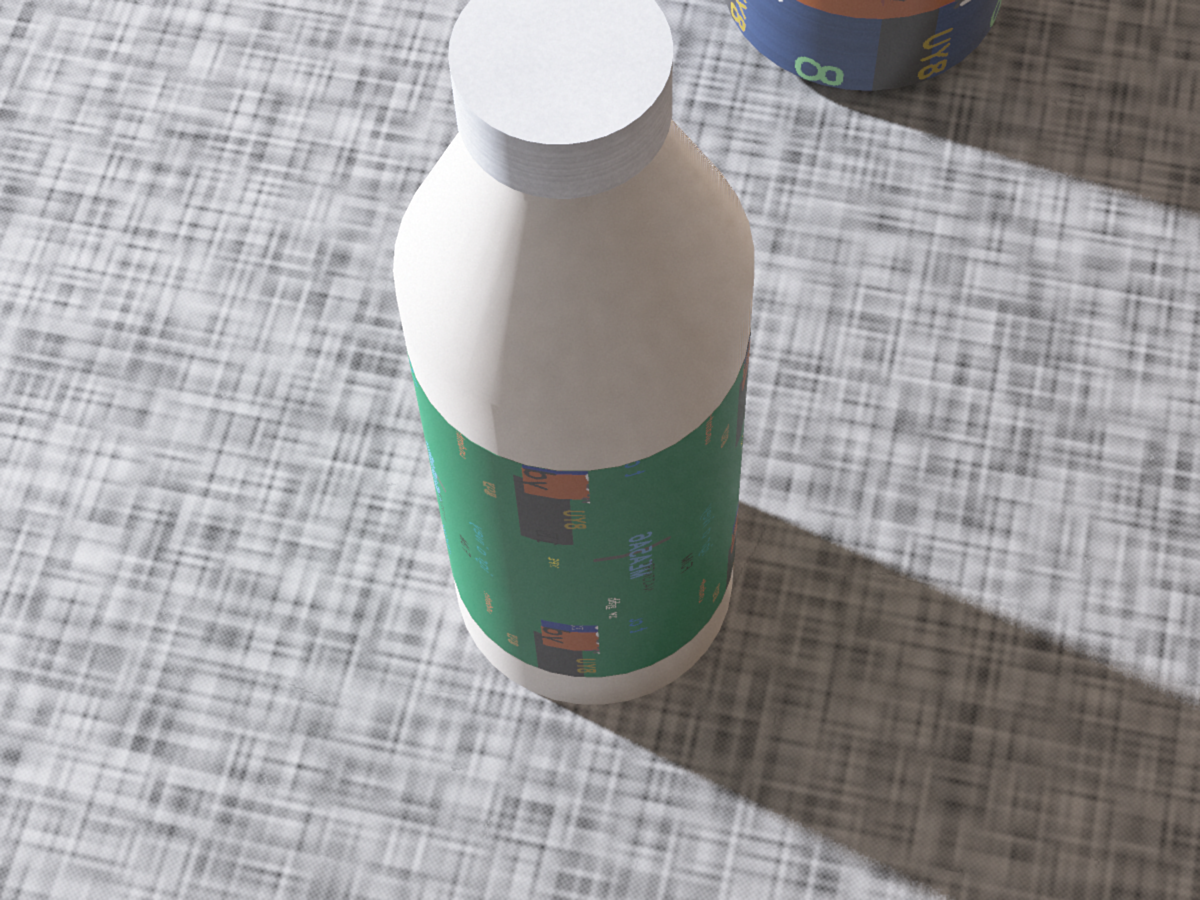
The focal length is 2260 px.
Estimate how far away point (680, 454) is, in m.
0.358
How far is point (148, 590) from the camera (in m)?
0.458
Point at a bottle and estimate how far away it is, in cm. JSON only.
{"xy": [579, 350], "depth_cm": 32.8}
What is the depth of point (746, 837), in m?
0.432
